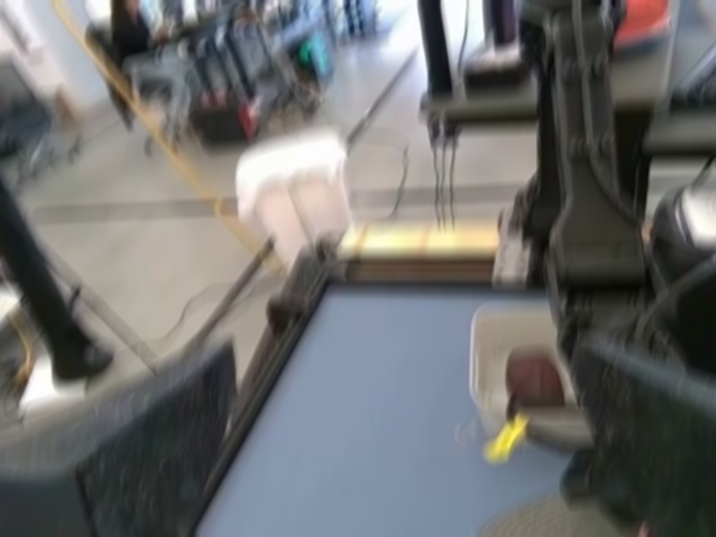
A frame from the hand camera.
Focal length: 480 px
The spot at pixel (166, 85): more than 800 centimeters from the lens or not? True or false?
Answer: false
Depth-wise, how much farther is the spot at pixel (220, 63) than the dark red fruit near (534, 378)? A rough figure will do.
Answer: 367 centimeters
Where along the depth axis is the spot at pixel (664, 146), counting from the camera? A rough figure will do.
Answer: 80 centimeters
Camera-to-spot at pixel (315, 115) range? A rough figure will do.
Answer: 417 centimeters
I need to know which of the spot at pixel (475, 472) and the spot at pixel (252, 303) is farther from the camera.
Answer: the spot at pixel (252, 303)
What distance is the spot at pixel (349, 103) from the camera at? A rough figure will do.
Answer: 417 centimeters
